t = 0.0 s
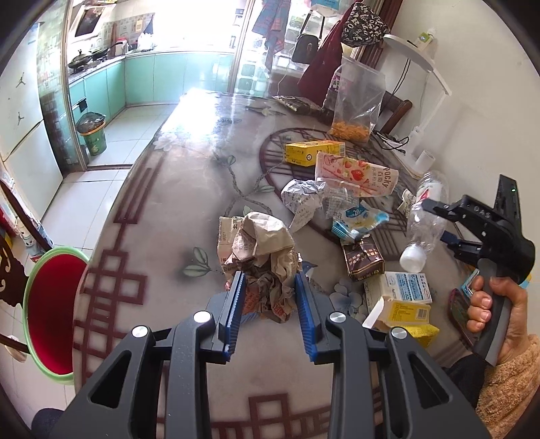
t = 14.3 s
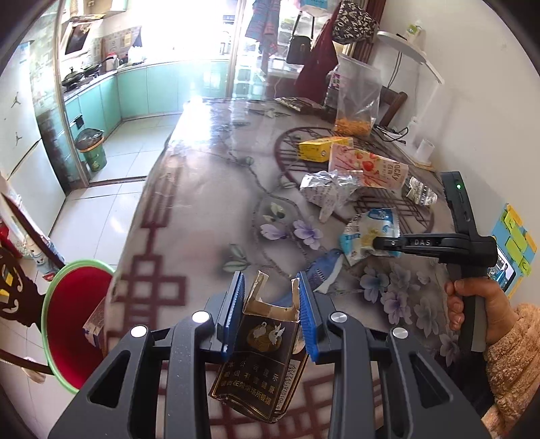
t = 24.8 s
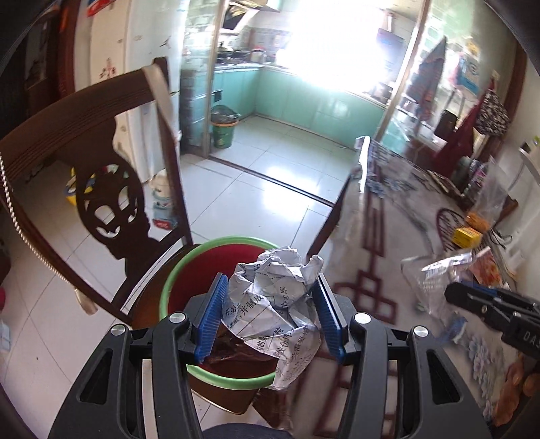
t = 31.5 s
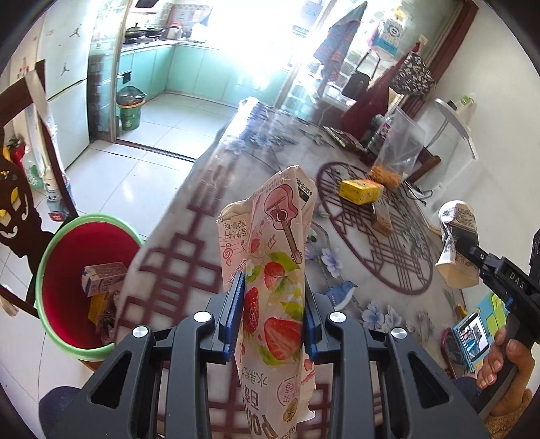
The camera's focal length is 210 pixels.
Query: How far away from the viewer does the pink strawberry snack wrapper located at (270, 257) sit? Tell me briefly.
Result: The depth is 95mm.
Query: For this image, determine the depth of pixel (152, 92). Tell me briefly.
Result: Maybe 1828mm.
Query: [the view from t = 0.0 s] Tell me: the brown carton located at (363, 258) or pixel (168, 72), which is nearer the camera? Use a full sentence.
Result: The brown carton located at (363, 258) is closer to the camera.
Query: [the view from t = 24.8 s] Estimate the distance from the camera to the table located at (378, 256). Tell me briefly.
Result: 298mm.
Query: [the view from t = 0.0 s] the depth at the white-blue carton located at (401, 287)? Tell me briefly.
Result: It's roughly 232mm from the lens.
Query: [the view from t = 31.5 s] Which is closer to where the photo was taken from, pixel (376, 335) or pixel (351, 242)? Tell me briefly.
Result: Closer: pixel (376, 335)
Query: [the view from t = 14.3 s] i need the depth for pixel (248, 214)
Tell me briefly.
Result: Pixel (248, 214) sits about 298mm away.
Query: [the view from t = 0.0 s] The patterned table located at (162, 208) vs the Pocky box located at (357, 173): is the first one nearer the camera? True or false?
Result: True
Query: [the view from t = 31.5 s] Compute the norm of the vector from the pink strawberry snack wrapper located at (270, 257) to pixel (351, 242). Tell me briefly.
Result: About 319mm apart.
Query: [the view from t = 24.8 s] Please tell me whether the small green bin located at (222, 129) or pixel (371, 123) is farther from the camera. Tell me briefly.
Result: The more distant is pixel (371, 123).
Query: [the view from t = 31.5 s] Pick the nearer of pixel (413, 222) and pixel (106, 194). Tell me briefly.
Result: Closer: pixel (413, 222)
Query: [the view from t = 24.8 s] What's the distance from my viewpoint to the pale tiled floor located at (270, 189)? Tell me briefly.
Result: That's 1578mm.
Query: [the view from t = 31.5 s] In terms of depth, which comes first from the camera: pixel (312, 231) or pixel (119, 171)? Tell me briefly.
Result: The nearer one is pixel (312, 231).
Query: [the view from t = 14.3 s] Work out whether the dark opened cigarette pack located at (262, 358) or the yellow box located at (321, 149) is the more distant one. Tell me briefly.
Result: The yellow box is further away.
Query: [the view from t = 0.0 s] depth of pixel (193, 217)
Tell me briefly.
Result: It's 273mm away.
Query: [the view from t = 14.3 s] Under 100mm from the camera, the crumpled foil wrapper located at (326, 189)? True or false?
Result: False
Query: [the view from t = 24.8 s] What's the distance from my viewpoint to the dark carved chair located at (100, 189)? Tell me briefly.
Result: It's about 297mm away.
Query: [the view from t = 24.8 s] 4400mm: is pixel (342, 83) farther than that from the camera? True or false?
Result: False
